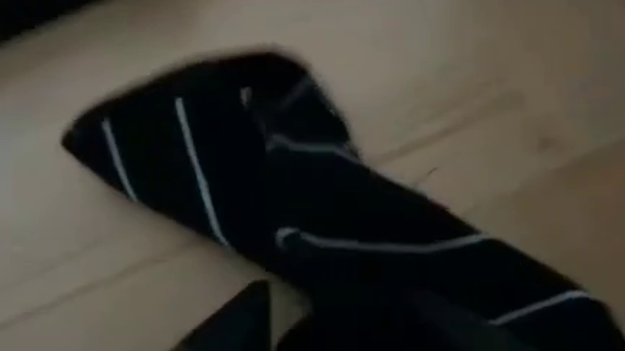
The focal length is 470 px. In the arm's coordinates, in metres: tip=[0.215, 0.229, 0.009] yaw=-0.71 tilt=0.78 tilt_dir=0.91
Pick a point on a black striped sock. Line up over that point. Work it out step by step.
Black striped sock: pixel (318, 234)
Spot straight below the gripper: (335, 307)
Error right in the picture: about -0.004 m
Error up in the picture: about 0.019 m
Picture right, in the arm's axes = (cos(yaw), sin(yaw)) = (cos(-0.71), sin(-0.71)) = (0.758, -0.652)
Picture up, in the arm's axes = (-sin(yaw), cos(yaw)) = (0.652, 0.758)
Move = error right * picture right + error up * picture up = -0.004 * (0.758, -0.652) + 0.019 * (0.652, 0.758) = (0.009, 0.017) m
Target = tip + move = (0.215, 0.229) + (0.009, 0.017) = (0.224, 0.246) m
Length of the move = sqrt(0.009^2 + 0.017^2) = 0.019 m
Already lined up (within 0.02 m)? 0.019 < 0.02, so yes
